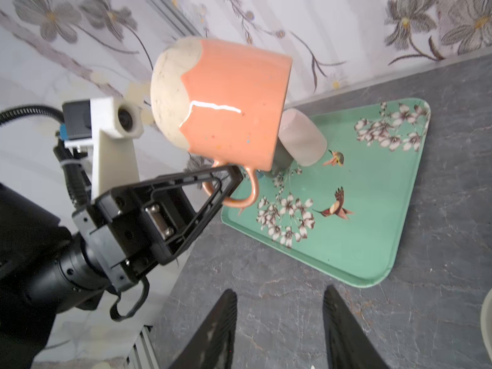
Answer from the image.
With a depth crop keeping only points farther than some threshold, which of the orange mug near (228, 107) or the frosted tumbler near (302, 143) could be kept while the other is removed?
the frosted tumbler

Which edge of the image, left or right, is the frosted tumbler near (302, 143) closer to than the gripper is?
right

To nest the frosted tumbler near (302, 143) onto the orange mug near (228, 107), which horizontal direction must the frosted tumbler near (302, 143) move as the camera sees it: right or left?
left

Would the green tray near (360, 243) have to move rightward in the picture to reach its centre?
no

